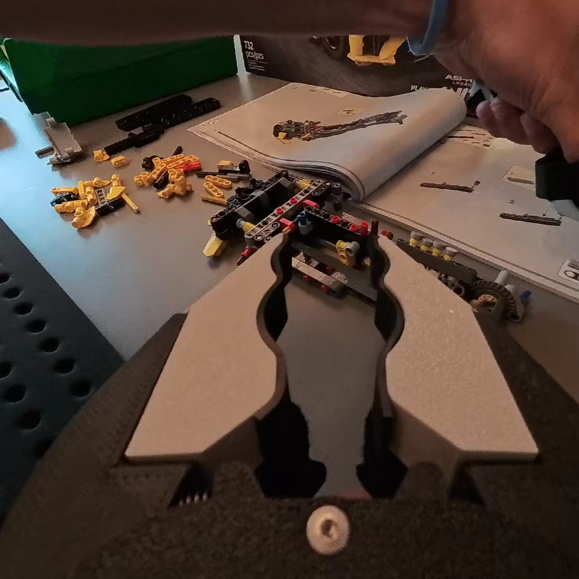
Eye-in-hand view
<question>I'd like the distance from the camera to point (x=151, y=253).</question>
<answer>Close to 0.314 metres.</answer>
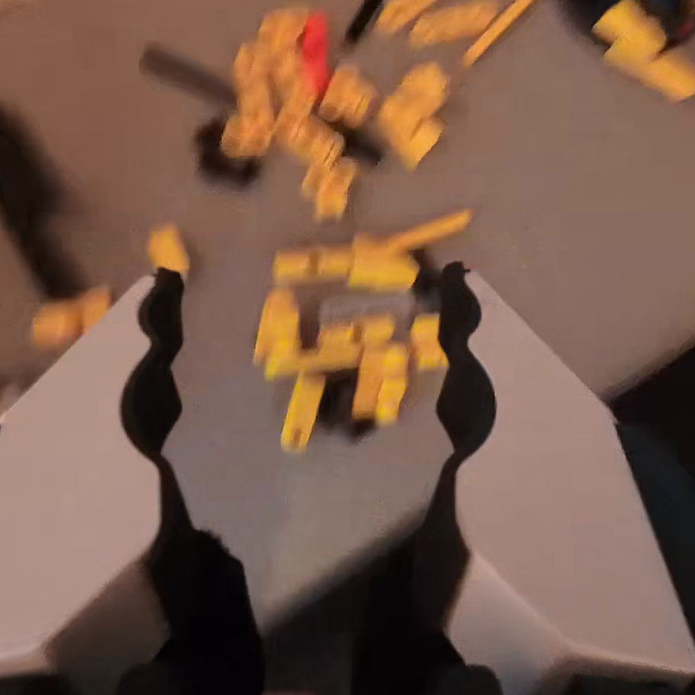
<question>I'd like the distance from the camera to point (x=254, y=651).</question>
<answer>Close to 0.185 metres.</answer>
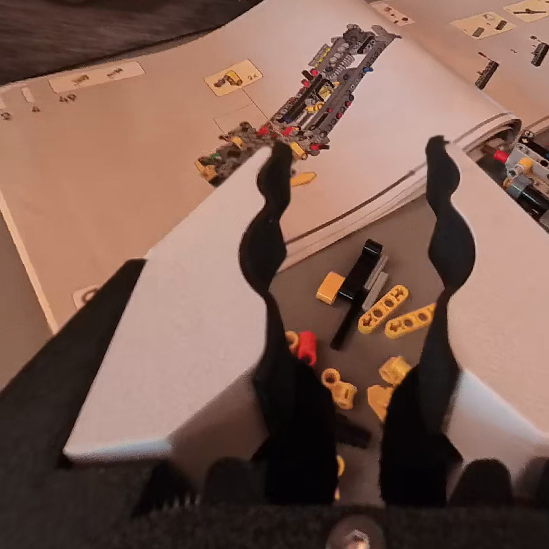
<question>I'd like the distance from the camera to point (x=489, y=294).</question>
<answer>Close to 0.082 metres.</answer>
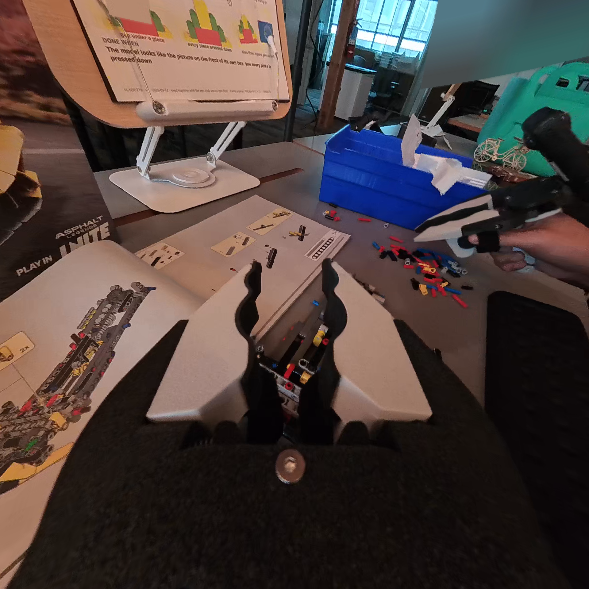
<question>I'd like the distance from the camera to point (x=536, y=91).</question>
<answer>Close to 0.890 metres.</answer>
